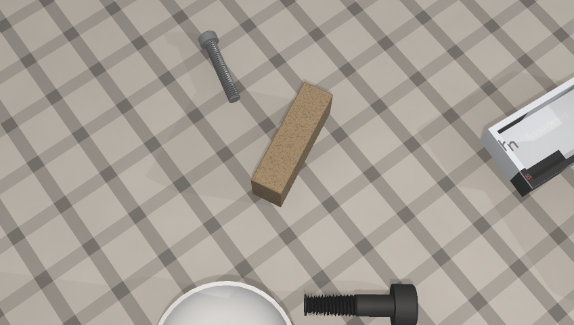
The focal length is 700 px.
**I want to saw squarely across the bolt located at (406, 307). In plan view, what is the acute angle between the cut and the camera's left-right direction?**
approximately 89°

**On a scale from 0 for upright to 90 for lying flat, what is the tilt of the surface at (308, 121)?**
approximately 90°

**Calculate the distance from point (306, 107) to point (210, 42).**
approximately 105 mm

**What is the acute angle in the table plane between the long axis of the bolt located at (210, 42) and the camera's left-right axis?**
approximately 67°

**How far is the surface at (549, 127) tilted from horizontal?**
approximately 0°

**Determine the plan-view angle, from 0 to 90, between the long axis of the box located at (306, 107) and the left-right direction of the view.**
approximately 63°

